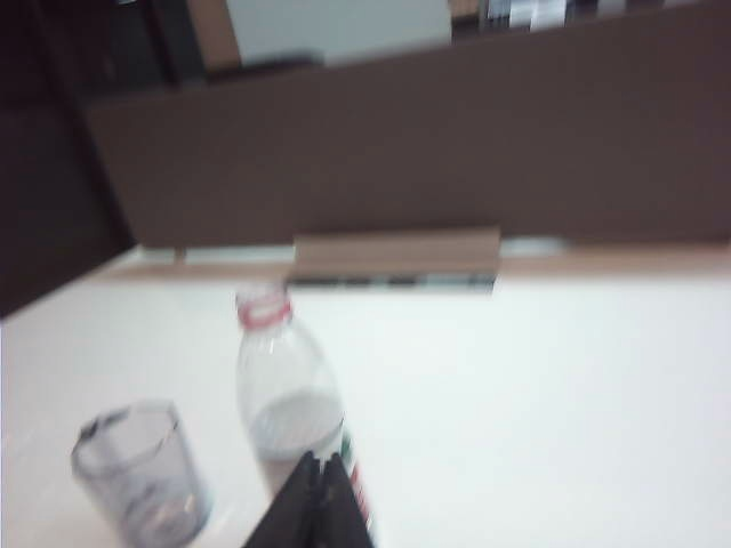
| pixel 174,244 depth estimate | 42.0 inches |
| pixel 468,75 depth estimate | 28.4 inches |
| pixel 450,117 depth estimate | 29.8 inches |
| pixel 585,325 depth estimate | 24.1 inches |
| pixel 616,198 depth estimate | 29.1 inches |
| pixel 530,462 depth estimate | 17.3 inches |
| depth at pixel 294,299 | 33.2 inches |
